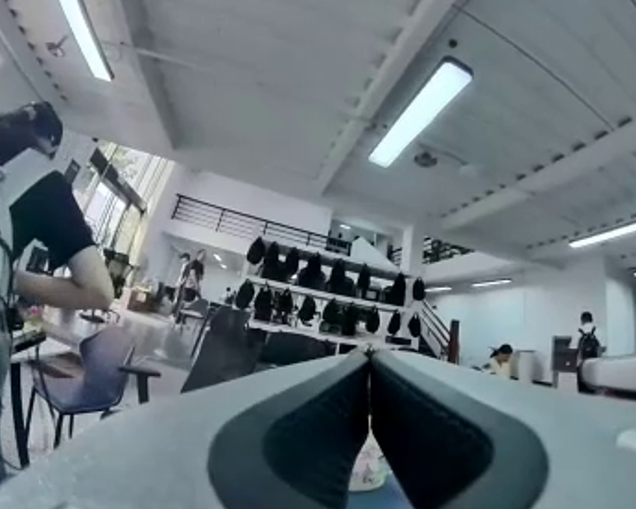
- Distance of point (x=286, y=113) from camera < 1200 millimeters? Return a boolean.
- false
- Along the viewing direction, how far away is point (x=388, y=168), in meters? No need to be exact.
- I'd estimate 2.98 meters.
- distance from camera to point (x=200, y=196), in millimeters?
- 6055 millimeters.
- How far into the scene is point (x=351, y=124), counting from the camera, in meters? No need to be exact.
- The camera is 2.24 meters from point (x=351, y=124).
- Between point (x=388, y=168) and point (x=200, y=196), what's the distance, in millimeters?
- I'd say 4605 millimeters.
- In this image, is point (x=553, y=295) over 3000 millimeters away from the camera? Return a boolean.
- true
